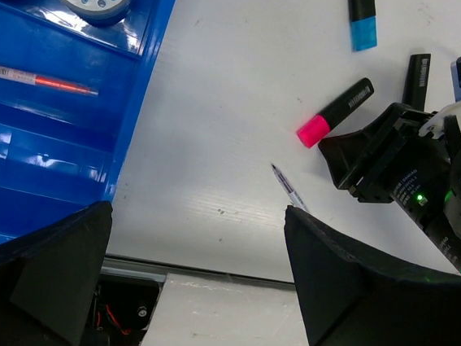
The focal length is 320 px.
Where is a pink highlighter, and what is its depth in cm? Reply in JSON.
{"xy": [328, 118], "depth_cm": 36.9}
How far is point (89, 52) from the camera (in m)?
0.292
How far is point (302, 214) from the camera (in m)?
0.125
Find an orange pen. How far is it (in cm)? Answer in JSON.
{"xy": [0, 72], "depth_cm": 27.3}
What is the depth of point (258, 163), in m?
0.383
